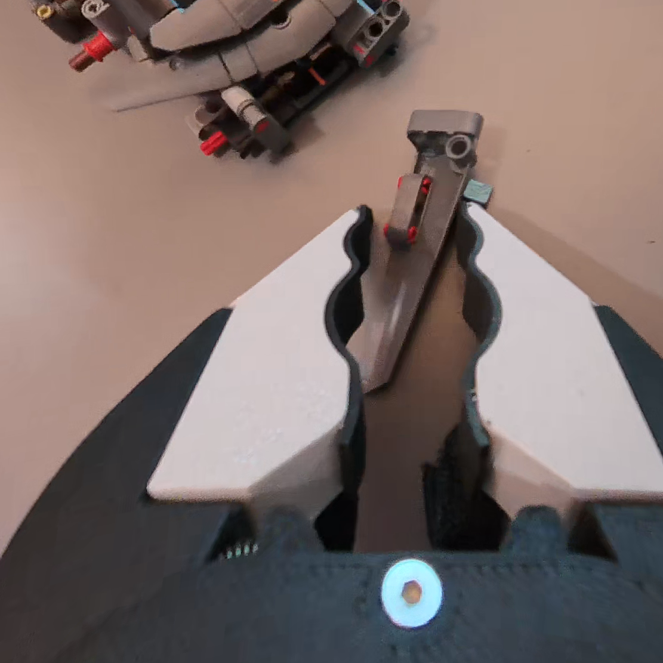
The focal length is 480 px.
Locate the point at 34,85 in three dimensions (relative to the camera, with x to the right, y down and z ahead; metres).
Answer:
(-0.112, -0.097, 0.196)

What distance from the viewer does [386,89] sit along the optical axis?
15.5 cm

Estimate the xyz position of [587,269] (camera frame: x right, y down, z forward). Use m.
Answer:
(0.078, -0.019, 0.133)

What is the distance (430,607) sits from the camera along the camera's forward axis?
5.3 cm

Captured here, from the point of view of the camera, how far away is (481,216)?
11.5cm

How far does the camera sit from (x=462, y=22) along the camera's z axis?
14.9 centimetres

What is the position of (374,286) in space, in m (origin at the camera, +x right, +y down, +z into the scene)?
(0.015, -0.016, 0.151)

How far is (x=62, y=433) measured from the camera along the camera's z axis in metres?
0.176

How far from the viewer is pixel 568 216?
0.135 m

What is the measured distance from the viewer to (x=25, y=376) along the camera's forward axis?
7.18 inches

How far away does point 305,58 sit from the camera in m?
0.151

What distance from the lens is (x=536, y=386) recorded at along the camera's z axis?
74mm

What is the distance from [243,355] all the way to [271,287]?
0.020 metres

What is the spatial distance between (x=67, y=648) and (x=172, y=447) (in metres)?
0.023
